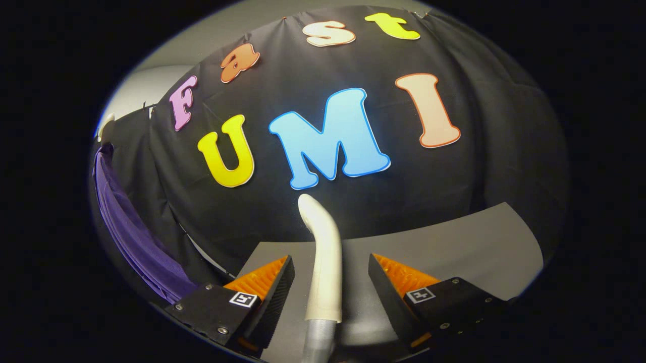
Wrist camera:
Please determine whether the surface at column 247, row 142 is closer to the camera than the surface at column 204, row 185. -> Yes.
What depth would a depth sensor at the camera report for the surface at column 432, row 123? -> 38.9 cm.
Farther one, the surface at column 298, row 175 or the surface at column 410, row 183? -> The surface at column 298, row 175.
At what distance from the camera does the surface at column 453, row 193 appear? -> 44.7 cm.
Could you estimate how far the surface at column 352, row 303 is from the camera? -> 15.1 cm.
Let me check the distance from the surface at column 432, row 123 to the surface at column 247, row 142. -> 64.9 cm.
